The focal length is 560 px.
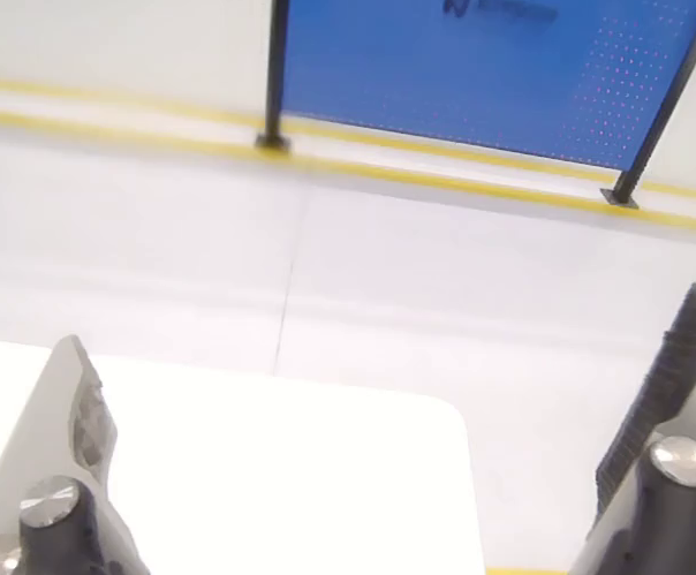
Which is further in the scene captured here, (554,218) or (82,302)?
(554,218)

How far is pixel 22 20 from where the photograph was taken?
1.955 meters

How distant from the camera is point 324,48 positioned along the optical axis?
1.956 meters

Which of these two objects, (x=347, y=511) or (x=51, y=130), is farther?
(x=51, y=130)

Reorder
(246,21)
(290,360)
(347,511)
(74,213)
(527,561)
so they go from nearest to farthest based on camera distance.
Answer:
(347,511) < (527,561) < (290,360) < (74,213) < (246,21)

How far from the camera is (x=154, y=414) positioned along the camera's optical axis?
442mm

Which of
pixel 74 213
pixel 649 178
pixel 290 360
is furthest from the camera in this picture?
pixel 649 178

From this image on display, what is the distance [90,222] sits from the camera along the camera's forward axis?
164.0 centimetres

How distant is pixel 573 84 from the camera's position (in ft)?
6.491

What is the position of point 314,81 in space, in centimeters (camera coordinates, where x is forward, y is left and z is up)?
(202.9, 12.1, 74.7)

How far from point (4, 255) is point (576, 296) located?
160.8 centimetres

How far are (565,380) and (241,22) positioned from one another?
155.6cm

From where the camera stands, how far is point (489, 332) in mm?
1482

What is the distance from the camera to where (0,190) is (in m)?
1.702

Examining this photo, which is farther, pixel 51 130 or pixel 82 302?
pixel 51 130

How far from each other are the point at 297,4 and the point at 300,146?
1.568ft

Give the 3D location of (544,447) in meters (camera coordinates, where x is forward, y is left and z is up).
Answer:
(1.216, -0.444, -0.360)

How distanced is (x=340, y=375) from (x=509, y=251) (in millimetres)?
779

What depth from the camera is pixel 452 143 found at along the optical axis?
215.0 centimetres

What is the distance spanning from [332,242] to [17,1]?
1364 millimetres

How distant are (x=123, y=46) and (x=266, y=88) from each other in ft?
1.664

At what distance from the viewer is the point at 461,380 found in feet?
4.407

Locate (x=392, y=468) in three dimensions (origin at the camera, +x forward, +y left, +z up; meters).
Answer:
(0.428, -0.035, -0.140)
